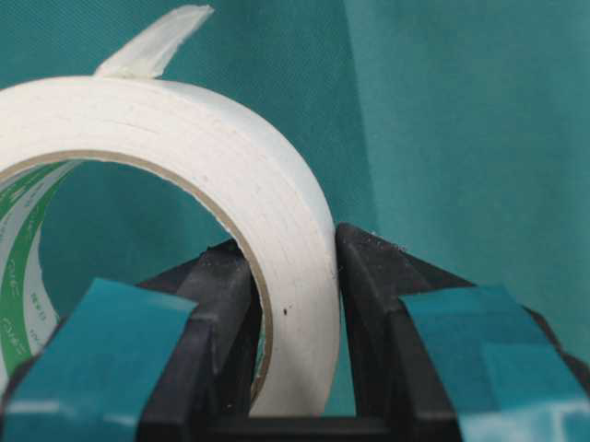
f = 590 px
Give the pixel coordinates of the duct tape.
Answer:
x=198, y=157
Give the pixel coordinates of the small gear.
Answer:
Not in frame.
